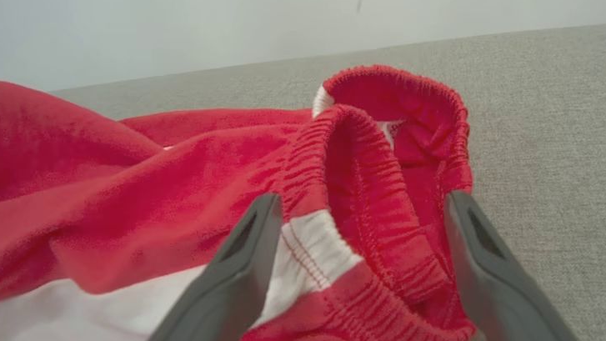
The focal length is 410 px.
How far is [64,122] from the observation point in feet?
0.699

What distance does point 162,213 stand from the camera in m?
0.156

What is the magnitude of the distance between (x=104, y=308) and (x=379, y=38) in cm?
48.7

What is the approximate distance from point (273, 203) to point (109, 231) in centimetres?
7.7

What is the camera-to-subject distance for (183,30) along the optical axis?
622 millimetres

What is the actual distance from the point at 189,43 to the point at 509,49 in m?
0.472

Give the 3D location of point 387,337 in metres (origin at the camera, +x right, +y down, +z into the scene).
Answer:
(0.022, 0.045, 0.105)

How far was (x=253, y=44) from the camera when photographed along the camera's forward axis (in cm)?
60.3

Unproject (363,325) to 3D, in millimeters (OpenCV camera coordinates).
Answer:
(16, 42, 107)

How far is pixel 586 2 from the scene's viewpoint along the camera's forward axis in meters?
0.440

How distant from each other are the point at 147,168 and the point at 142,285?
0.139ft

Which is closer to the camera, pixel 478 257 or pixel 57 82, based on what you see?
pixel 478 257

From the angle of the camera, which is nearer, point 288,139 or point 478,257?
point 478,257

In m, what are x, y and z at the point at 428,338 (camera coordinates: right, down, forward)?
(0.033, 0.045, 0.102)

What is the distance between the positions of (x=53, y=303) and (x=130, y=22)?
1.837 ft

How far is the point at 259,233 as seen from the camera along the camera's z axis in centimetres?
9.9

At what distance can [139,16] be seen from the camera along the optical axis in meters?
0.628

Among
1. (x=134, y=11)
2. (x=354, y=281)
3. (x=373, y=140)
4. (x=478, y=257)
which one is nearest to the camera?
(x=478, y=257)

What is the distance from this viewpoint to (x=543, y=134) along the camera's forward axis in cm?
19.2

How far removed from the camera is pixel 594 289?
0.123 metres

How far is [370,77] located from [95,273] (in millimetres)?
120

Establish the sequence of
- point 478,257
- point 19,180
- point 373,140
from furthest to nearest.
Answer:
point 19,180, point 373,140, point 478,257

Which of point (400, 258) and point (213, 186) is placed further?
point (213, 186)
